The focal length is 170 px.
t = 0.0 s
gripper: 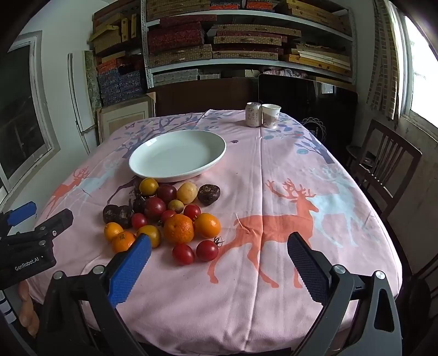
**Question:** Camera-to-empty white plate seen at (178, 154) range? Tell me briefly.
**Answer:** The depth is 45.2 cm.

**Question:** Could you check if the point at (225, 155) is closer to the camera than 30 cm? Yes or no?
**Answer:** no

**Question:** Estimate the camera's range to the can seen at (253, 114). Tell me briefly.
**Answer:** About 58.0 cm.

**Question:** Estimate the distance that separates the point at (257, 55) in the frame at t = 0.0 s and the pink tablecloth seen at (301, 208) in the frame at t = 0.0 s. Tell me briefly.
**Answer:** The distance is about 131.9 cm.

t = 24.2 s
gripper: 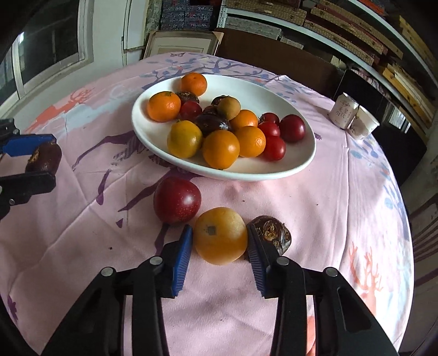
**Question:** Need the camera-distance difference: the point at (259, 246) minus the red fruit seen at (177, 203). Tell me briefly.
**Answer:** Approximately -2.6 cm.

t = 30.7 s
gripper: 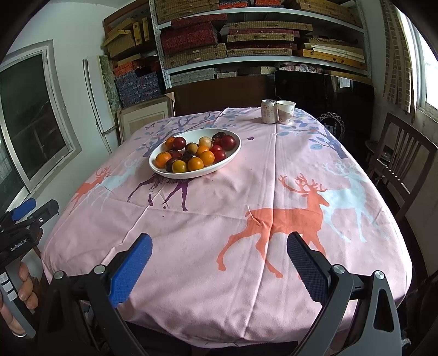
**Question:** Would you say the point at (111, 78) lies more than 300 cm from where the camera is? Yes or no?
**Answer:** no

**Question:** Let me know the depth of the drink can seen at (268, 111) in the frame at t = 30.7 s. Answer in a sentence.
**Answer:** The drink can seen at (268, 111) in the frame at t = 30.7 s sits about 57.4 cm away.

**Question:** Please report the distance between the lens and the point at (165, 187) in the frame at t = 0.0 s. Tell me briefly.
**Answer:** The depth is 30.0 cm.

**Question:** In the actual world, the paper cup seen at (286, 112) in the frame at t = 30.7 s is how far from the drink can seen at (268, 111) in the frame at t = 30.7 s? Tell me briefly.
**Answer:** That's roughly 6.8 cm.

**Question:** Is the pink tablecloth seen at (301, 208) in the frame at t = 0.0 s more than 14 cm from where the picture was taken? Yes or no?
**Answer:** yes

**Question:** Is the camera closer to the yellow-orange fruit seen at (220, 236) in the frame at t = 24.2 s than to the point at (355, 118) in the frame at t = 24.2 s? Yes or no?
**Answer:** yes

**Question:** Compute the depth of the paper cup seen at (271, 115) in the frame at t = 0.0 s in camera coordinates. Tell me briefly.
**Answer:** Depth: 56.0 cm.

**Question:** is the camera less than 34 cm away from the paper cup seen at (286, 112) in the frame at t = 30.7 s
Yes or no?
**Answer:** no

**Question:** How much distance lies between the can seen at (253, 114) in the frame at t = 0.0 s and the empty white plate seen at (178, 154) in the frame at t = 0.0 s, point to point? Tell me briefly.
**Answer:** Roughly 32.6 cm.

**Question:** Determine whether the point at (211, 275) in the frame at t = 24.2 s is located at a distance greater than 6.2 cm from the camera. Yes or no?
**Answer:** yes

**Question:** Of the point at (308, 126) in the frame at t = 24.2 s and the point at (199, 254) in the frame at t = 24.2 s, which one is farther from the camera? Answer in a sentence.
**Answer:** That would be the point at (308, 126) in the frame at t = 24.2 s.

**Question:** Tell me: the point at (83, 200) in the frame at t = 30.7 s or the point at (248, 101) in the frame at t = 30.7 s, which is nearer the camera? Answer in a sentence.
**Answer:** The point at (83, 200) in the frame at t = 30.7 s is in front.

